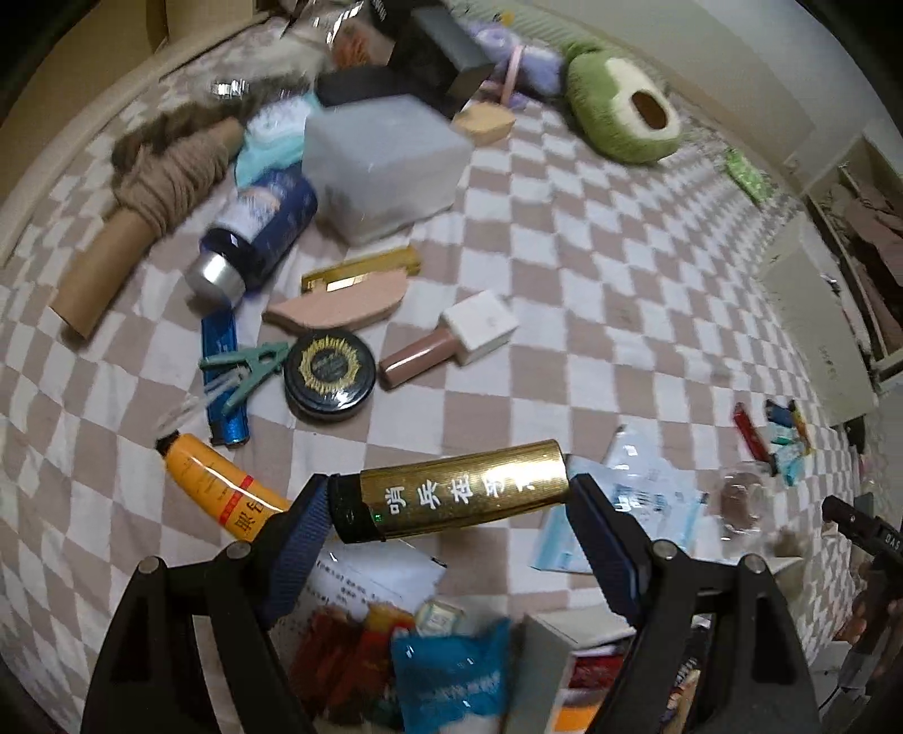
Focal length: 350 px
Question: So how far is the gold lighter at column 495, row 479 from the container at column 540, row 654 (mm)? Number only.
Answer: 105

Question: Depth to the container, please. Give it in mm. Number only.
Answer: 127

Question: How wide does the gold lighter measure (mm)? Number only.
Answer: 23

